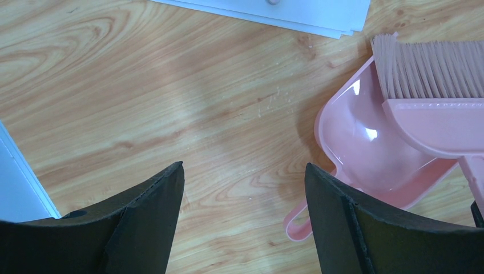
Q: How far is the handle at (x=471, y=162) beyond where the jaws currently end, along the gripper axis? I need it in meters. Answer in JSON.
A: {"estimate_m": 0.025}
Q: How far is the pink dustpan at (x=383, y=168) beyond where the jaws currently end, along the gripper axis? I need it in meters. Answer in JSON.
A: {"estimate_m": 0.062}
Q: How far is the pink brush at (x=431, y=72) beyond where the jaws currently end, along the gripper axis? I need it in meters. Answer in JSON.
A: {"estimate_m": 0.107}
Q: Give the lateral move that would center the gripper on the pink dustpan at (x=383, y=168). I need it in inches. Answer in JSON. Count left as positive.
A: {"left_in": -5.9}
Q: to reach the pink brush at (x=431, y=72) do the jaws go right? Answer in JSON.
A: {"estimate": true}
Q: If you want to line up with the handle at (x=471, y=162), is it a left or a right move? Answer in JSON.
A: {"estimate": "right"}
